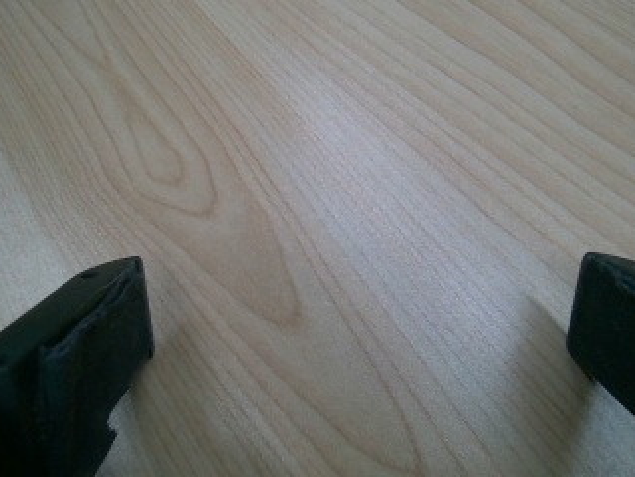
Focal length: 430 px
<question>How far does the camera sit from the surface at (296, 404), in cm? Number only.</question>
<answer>9.0</answer>
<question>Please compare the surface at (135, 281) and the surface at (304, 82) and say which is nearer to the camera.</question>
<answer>surface at (135, 281)</answer>
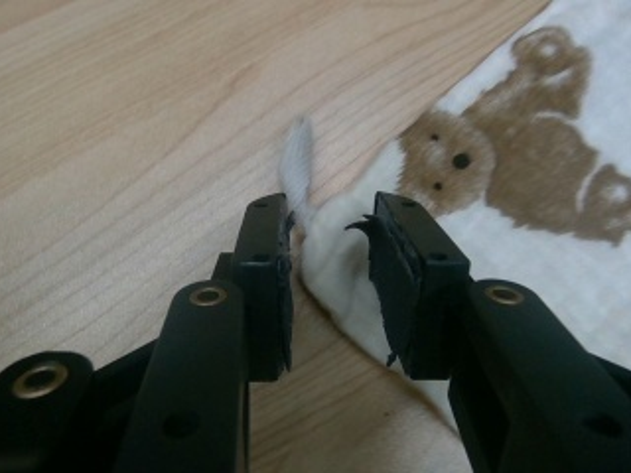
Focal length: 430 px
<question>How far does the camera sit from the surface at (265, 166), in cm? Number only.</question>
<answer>12.2</answer>
